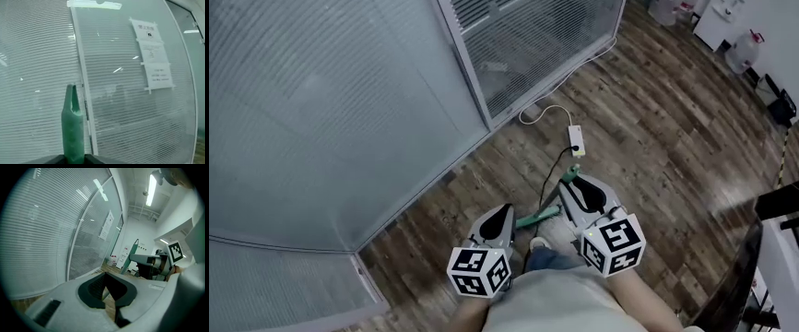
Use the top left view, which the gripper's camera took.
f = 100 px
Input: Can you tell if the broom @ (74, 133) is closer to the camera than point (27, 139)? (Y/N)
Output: Y.
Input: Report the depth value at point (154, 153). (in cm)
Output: Somewhere near 82.2cm.
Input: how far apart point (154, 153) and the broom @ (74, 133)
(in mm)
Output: Looks like 1091mm.
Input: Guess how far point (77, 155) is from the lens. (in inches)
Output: 3.2in or so.
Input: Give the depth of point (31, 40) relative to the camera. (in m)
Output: Point (31, 40) sits about 0.685m away.
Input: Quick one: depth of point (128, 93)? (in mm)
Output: That's 831mm.
